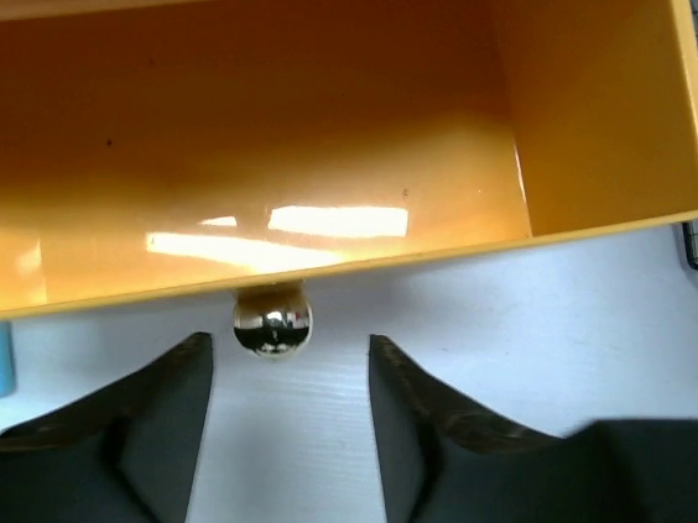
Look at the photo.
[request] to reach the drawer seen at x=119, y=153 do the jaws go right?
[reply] No.
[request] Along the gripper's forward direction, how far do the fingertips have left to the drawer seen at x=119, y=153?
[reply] Around 6.2 cm to go.
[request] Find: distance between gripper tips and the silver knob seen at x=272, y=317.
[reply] 2.2 cm away.
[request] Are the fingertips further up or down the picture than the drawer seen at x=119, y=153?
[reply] The fingertips are further down in the picture.
